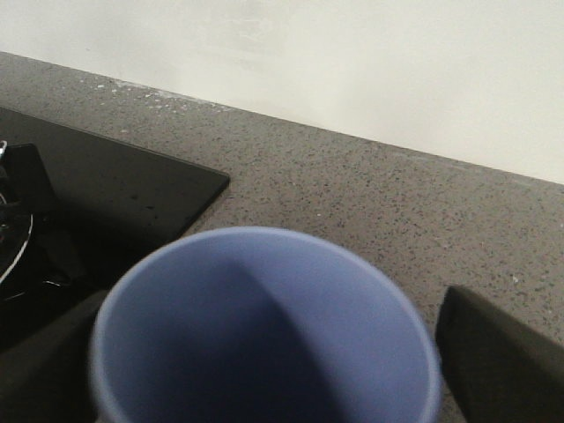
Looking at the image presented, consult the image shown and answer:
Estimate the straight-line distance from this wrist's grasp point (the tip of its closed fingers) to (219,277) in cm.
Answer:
2.2

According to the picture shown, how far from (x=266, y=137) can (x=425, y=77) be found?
13.6 centimetres

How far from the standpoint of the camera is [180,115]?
0.404 meters

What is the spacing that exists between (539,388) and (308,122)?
0.340m

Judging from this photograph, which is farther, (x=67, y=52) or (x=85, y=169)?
(x=67, y=52)

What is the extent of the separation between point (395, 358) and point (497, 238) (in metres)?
0.217

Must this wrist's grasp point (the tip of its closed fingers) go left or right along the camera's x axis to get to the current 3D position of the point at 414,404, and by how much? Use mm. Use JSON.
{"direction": "right", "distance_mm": 27}

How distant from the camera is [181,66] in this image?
0.417 metres

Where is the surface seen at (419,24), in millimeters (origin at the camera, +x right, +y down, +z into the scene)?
(97, -123, 303)

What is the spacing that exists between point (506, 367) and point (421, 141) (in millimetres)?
300

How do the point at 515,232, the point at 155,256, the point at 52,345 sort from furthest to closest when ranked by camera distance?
the point at 515,232, the point at 155,256, the point at 52,345

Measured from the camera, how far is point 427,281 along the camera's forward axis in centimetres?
26.3

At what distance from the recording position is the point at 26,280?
0.251m

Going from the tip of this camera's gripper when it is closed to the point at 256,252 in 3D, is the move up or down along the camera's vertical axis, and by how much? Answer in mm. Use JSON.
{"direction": "up", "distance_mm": 18}

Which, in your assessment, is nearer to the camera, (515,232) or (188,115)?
(515,232)

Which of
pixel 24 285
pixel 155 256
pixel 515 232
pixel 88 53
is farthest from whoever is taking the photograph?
pixel 88 53

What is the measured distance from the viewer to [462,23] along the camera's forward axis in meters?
0.291

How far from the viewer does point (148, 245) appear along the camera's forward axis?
273mm

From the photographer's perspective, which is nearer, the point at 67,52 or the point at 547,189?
the point at 547,189

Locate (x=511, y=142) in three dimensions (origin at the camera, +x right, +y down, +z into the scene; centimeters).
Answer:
(17.3, -4.4, 32.5)

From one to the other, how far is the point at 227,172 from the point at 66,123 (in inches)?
6.54

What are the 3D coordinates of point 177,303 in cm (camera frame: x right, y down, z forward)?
(-2.6, 2.7, 11.3)

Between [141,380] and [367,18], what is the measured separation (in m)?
0.292

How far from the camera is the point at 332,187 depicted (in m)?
0.329

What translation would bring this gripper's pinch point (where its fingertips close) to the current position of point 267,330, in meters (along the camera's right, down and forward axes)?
(-0.007, 0.006, 0.012)

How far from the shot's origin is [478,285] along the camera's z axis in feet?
0.855

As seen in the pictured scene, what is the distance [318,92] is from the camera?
1.214 feet
